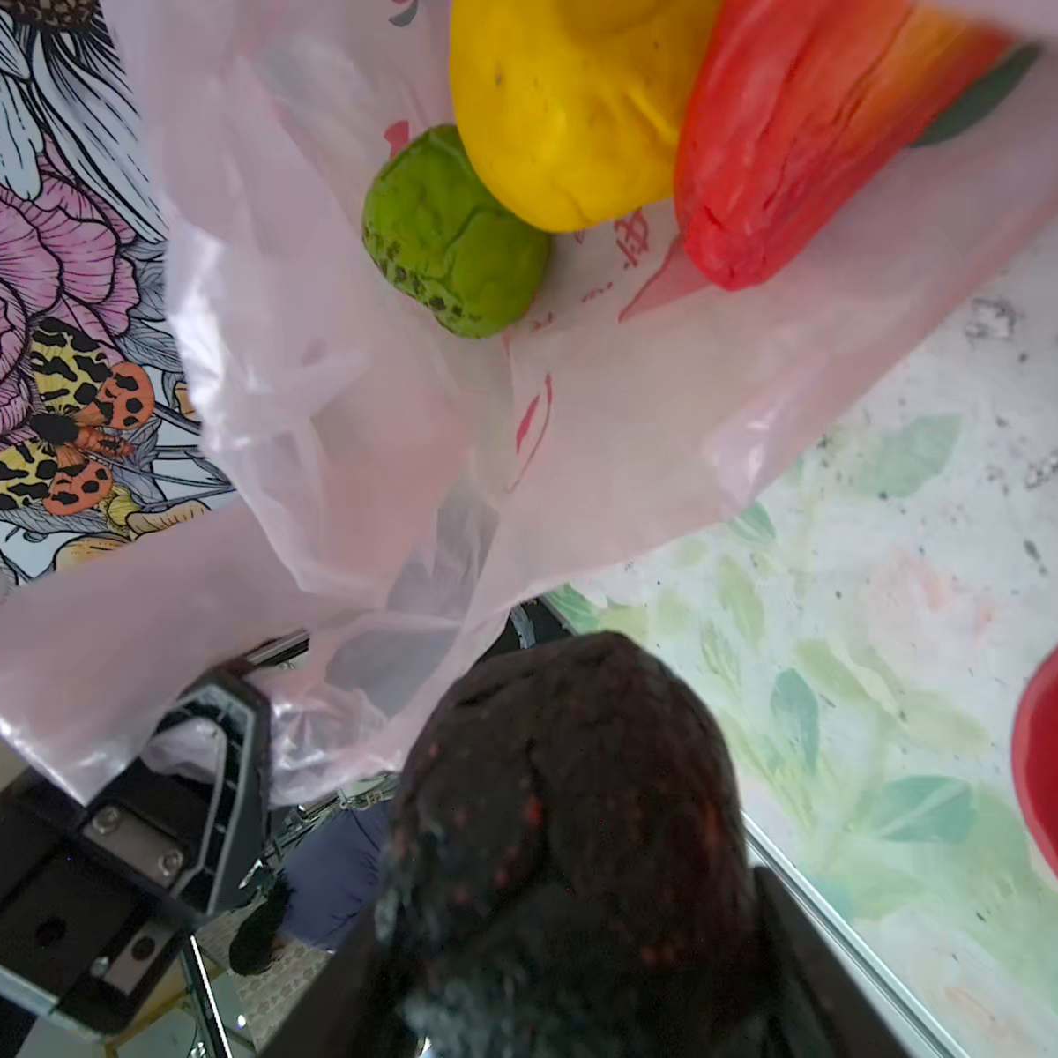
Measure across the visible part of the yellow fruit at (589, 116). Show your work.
Actual size ≈ 6.0 cm
Endpoints: (456, 116), (684, 116)
Size in the image = 684 - 456 = 228 px
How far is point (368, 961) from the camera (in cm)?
7.4
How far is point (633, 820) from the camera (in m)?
0.07
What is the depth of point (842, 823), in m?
0.25
